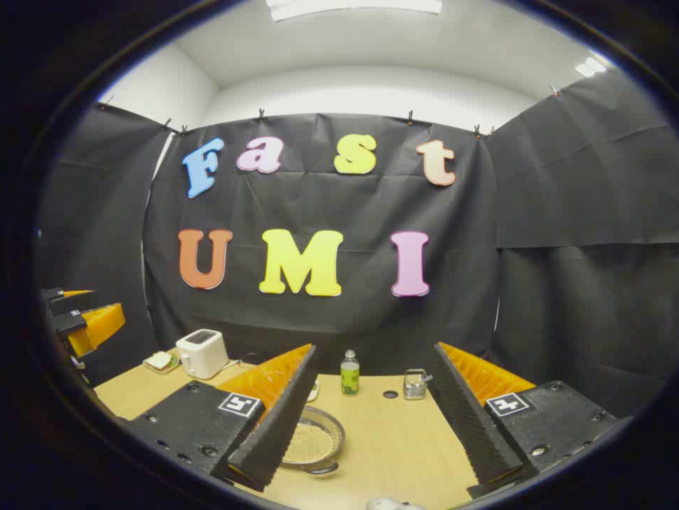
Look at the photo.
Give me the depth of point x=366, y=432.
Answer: about 45.0 cm
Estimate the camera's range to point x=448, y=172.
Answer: about 98.5 cm
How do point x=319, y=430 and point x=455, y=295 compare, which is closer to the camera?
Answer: point x=319, y=430
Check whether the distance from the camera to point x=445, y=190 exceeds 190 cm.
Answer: no
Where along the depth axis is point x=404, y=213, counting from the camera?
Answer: about 98.2 cm
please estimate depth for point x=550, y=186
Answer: about 57.2 cm
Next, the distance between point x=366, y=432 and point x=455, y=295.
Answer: about 75.3 cm
